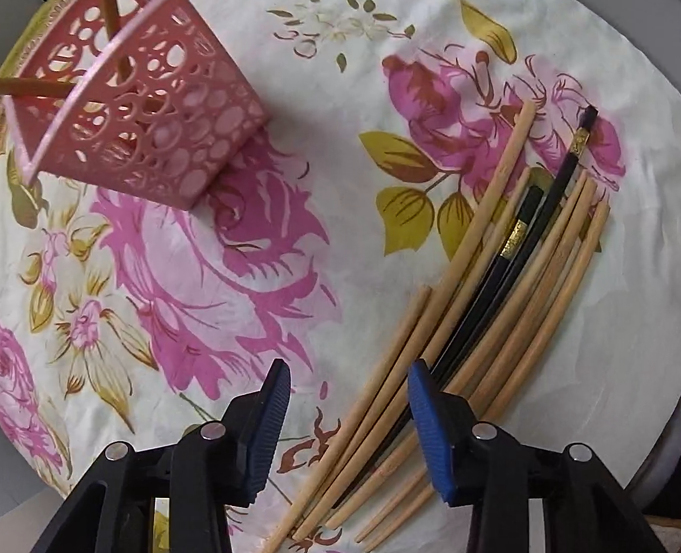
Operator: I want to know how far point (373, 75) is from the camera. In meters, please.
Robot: 0.150 m
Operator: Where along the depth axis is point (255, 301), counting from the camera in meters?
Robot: 0.157 m
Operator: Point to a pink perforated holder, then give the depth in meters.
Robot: (146, 113), 0.090 m
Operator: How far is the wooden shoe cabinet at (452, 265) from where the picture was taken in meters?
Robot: This image doesn't seem to have a wooden shoe cabinet in it.
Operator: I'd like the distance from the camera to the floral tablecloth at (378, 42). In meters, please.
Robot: 0.149 m
